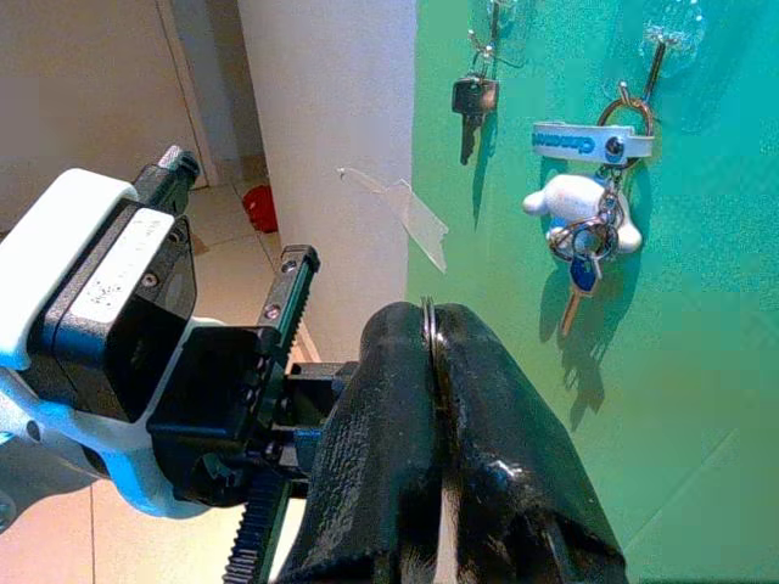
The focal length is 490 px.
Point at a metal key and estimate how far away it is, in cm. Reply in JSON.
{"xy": [475, 91], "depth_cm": 27.0}
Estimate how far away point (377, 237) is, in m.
0.535
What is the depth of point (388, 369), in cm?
7.2
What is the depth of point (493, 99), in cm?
27.3
